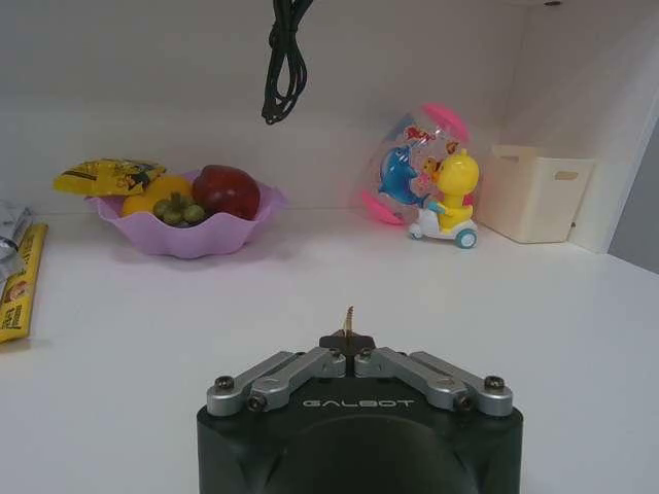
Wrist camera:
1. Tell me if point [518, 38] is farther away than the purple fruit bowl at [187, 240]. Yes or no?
Yes.
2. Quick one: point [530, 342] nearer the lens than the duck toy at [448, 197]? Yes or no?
Yes.
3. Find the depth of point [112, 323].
Roughly 31 cm.
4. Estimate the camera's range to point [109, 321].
Roughly 31 cm.
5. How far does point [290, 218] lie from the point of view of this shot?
Roughly 58 cm.
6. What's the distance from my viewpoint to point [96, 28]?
Roughly 46 cm.
